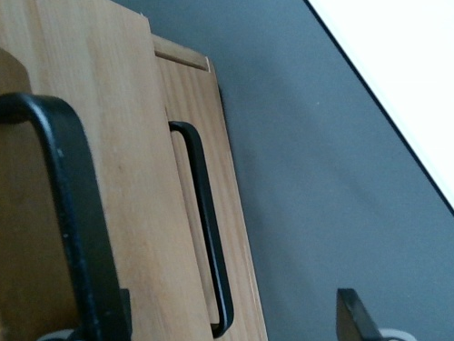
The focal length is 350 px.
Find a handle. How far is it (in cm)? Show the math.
Position in the image: (190, 134)
Edges: (183, 121), (226, 330)
Size in pixels = √((226 − 183)² + (330 − 121)²) = 213 px
True size ≈ 16.2 cm
Distance = focal length × true size / size in pixels = 350 × 16.2 / 213 = 26.6 cm
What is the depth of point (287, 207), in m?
0.378
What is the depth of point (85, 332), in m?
0.107
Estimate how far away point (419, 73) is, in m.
0.311
